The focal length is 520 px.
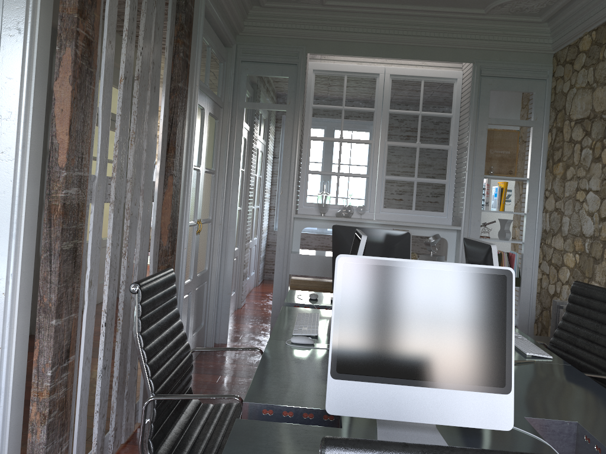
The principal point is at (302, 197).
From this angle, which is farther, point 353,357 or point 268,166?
point 268,166

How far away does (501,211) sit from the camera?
4.66 m

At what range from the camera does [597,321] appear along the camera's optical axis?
2600 mm

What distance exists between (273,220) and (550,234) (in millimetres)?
4818

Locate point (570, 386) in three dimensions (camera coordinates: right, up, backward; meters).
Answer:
(1.00, -0.70, -1.95)

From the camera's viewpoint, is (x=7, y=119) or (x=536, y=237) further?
(x=536, y=237)

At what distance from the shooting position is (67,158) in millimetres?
1839

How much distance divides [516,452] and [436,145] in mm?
4414

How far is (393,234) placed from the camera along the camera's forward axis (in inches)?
117

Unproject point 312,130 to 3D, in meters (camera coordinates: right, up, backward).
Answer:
(0.09, 0.64, -5.05)

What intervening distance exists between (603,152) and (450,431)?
9.40 feet

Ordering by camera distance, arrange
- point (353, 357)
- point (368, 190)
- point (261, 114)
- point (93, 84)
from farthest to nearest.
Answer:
point (261, 114) → point (368, 190) → point (93, 84) → point (353, 357)

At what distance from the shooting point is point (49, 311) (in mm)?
1834

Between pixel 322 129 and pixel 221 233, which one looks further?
pixel 322 129

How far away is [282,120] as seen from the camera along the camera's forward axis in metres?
8.57

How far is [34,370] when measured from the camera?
6.02 ft

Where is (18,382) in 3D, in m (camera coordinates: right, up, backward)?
(-1.19, -0.77, -2.19)

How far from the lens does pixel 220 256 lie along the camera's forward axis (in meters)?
4.60

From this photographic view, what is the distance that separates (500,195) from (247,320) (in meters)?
2.89

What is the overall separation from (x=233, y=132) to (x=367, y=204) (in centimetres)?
143

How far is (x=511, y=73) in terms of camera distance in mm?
4586

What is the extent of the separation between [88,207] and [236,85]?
2796 mm

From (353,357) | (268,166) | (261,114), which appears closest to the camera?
(353,357)
